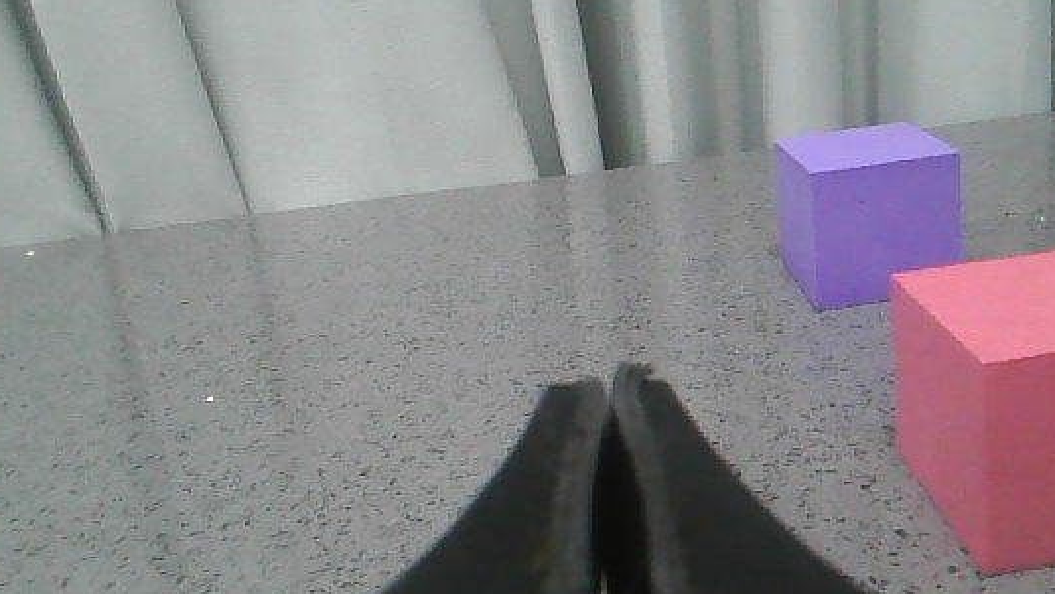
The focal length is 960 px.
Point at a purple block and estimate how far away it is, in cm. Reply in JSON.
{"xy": [872, 194], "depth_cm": 38.4}
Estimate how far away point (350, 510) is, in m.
0.303
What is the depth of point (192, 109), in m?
0.628
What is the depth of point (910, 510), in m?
0.268
